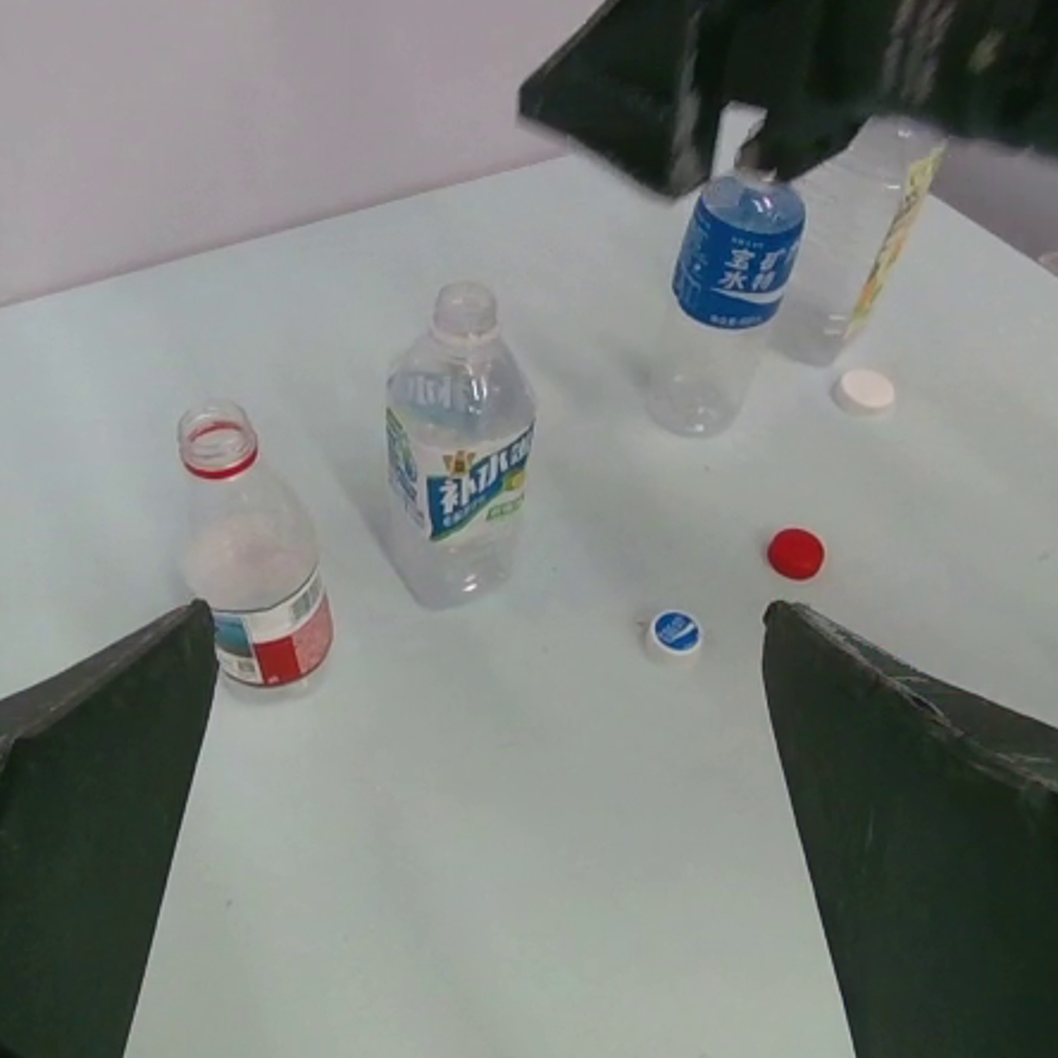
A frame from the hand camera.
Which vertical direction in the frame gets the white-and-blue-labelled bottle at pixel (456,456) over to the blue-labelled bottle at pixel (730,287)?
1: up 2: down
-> 1
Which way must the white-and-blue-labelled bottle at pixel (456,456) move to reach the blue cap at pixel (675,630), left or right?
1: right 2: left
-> 1
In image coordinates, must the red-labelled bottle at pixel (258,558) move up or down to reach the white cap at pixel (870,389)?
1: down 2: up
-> 2
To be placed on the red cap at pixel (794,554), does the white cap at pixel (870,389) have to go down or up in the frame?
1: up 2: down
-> 2
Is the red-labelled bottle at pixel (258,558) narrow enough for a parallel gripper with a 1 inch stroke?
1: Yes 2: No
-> 2
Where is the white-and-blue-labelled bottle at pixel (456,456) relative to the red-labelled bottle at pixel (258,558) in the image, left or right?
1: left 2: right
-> 2
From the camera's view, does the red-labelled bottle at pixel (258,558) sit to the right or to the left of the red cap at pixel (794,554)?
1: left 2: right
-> 1
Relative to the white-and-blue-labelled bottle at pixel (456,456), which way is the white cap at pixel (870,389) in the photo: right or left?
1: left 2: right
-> 2
